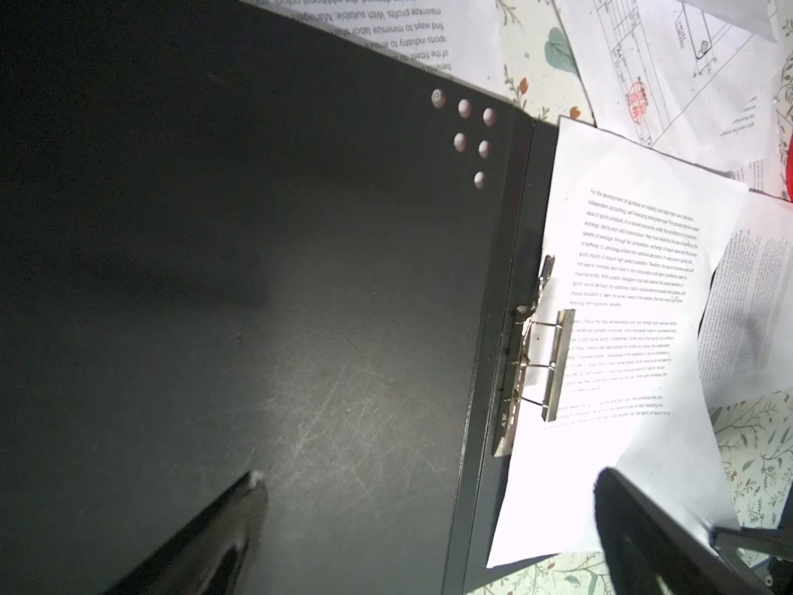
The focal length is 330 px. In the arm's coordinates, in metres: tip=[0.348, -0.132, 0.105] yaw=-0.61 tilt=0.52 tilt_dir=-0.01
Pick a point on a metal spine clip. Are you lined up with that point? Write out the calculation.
Metal spine clip: pixel (526, 321)
Where the gripper would land: (353, 374)
Offset right in the picture ≈ 0.112 m
Offset up in the picture ≈ 0.015 m
Picture right, in the arm's axes = (cos(yaw), sin(yaw)) = (cos(-0.61), sin(-0.61)) = (0.820, -0.573)
Picture up, in the arm's axes = (-sin(yaw), cos(yaw)) = (0.573, 0.820)
Move = offset right × picture right + offset up × picture up = 0.112 × (0.820, -0.573) + 0.015 × (0.573, 0.820) = (0.100, -0.052) m
New position = tip + move = (0.348, -0.132) + (0.100, -0.052) = (0.448, -0.184) m
Distance to move = √(0.100² + (-0.052)²) = 0.113 m
Lined up (within 0.02 m)? 0.113 ≥ 0.02, so no
